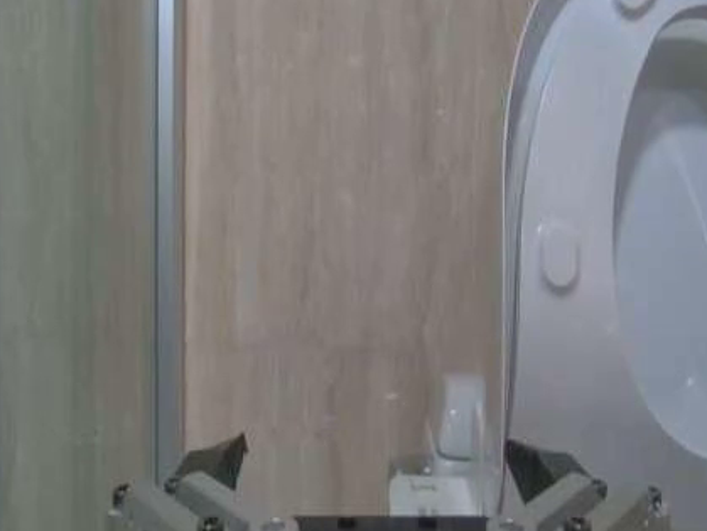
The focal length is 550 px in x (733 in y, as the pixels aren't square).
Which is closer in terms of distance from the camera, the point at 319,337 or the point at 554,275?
the point at 554,275

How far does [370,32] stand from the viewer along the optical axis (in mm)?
803

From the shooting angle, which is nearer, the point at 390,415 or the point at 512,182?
the point at 512,182

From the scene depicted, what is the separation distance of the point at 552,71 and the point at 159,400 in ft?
1.921

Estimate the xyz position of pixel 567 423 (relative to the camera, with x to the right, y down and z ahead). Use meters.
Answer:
(0.171, 0.096, 0.433)

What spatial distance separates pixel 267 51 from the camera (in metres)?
0.800

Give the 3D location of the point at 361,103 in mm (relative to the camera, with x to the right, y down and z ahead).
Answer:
(12, -174, 798)

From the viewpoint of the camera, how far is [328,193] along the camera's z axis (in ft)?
2.597

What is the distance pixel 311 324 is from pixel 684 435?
0.467 metres

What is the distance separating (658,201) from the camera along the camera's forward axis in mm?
533

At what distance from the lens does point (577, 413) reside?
0.432 meters

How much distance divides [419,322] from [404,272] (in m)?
0.058

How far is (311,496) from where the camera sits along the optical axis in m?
0.768

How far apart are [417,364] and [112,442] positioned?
0.412 metres

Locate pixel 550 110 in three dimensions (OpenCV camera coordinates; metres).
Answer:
(0.173, -0.101, 0.482)

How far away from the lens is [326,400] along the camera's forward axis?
0.775 m

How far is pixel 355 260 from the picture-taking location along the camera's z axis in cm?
78.6

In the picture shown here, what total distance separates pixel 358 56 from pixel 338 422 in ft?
1.301

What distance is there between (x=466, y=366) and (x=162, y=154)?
1.576 feet

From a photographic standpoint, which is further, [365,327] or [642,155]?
[365,327]

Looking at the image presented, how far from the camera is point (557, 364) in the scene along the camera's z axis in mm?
431
